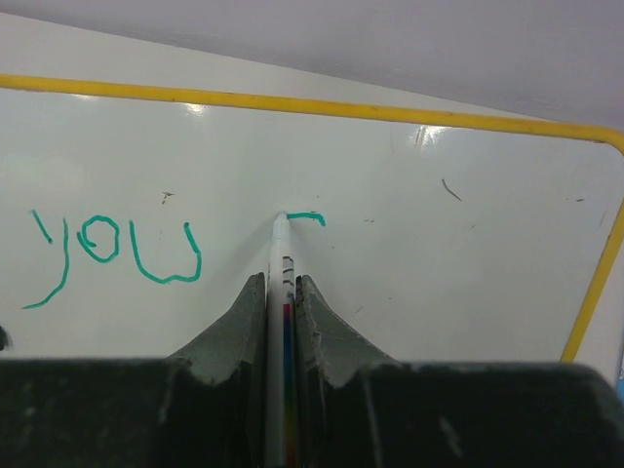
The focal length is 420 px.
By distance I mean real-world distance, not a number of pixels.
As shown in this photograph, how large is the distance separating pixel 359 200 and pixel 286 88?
1.299 ft

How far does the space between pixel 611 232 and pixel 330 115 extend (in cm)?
14.1

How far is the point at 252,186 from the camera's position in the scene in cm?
19.7

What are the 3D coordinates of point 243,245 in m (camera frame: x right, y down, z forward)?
(-0.034, 0.005, 0.207)

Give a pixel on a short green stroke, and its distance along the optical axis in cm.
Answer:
(309, 214), 20.1 cm

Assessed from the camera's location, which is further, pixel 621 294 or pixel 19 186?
pixel 621 294

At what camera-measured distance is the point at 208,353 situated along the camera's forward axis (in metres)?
0.08

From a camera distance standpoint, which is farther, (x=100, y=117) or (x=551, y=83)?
(x=551, y=83)

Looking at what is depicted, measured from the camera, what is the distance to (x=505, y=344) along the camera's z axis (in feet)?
0.74

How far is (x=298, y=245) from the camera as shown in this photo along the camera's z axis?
0.21 meters

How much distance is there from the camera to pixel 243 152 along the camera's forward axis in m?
0.19

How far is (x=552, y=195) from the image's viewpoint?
0.20m

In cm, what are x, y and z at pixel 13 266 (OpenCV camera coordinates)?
(-16.0, 1.7, 21.4)

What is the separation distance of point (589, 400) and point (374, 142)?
0.541 ft

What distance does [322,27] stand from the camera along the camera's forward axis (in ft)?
1.72

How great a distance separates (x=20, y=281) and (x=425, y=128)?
0.22 metres

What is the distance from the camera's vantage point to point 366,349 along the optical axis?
8.3 cm

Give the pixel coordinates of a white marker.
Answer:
(279,243)

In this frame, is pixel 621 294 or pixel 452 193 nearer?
pixel 452 193
